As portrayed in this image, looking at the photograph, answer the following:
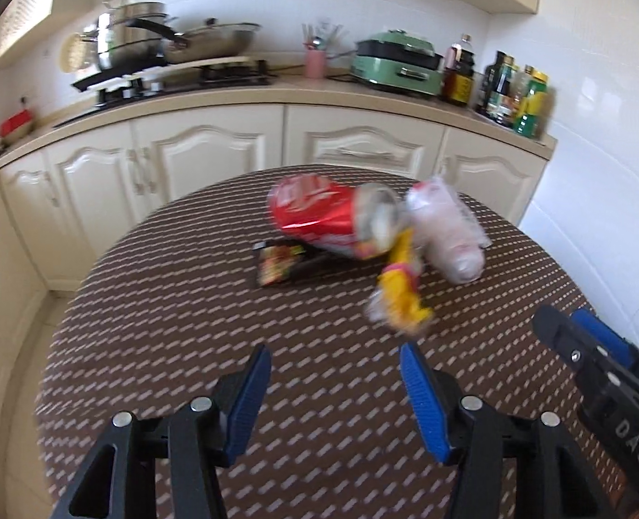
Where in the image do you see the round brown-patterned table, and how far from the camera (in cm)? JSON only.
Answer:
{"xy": [194, 337], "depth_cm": 17.6}

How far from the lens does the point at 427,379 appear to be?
8.6 cm

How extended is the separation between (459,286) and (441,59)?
775 mm

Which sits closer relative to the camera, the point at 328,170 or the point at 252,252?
the point at 252,252

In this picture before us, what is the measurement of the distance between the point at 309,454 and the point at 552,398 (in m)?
0.189

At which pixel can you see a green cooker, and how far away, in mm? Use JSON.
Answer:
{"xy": [396, 64], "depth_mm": 628}

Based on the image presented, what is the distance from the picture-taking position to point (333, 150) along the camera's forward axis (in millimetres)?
679

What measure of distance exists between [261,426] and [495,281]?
0.807ft

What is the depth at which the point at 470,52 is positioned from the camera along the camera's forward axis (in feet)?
2.249

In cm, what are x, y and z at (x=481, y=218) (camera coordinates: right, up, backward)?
(22.2, 6.0, -34.2)

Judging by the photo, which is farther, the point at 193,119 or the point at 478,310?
the point at 193,119

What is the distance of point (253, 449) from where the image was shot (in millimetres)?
124

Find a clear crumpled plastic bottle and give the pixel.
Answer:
(447,232)

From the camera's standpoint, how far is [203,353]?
167 millimetres

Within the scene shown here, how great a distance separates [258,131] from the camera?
2.074 feet

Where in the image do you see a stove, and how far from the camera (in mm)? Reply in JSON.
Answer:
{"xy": [156, 87], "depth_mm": 595}

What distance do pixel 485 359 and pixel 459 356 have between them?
24 millimetres

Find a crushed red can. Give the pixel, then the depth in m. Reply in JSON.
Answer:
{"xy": [323, 214], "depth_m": 0.198}

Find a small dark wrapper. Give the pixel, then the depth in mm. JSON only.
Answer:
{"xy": [279, 264], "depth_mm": 227}

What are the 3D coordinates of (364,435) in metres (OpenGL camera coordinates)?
(0.024, -0.098, -0.135)

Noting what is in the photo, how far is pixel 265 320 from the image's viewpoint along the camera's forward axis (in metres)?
0.194

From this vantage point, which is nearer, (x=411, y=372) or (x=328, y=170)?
(x=411, y=372)

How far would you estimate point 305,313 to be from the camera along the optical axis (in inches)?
7.96
